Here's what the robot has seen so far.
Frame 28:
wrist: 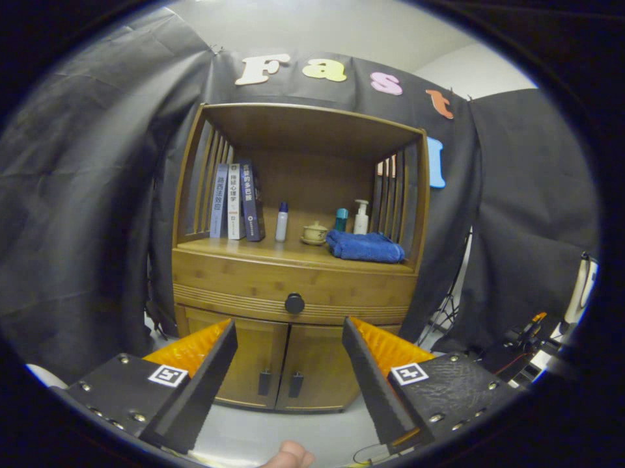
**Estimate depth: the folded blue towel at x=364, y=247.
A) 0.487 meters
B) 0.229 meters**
A) 0.487 meters

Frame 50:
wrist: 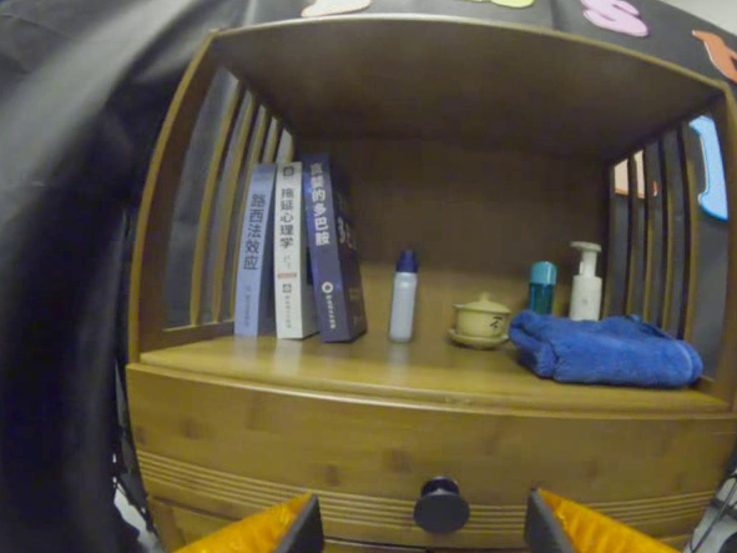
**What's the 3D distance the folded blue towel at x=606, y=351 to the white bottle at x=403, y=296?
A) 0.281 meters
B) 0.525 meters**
A) 0.281 meters

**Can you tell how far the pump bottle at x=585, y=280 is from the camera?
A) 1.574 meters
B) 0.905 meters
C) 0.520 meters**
C) 0.520 meters

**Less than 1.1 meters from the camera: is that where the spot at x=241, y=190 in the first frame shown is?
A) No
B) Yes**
B) Yes

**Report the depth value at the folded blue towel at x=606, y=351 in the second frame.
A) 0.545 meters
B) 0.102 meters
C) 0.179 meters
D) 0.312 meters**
D) 0.312 meters

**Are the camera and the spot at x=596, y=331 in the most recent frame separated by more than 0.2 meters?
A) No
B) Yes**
B) Yes

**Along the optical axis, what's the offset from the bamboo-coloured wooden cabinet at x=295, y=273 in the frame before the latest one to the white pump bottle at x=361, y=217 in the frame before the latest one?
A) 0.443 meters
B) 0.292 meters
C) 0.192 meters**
B) 0.292 meters

